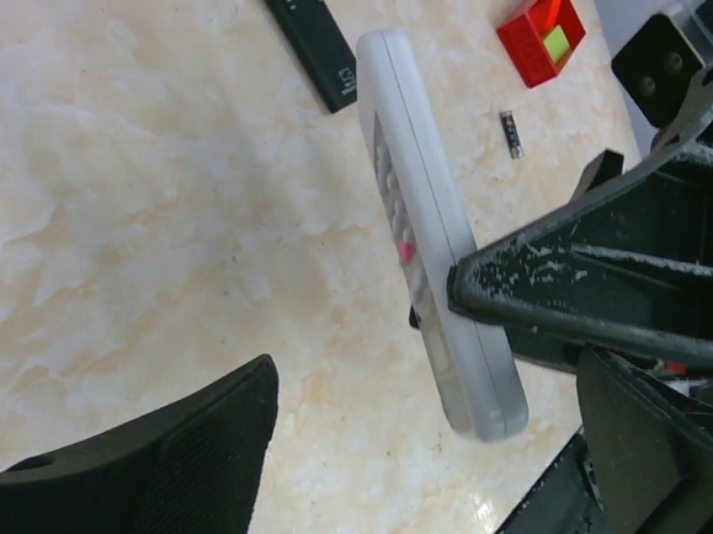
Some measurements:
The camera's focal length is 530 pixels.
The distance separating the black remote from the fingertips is 270 mm.
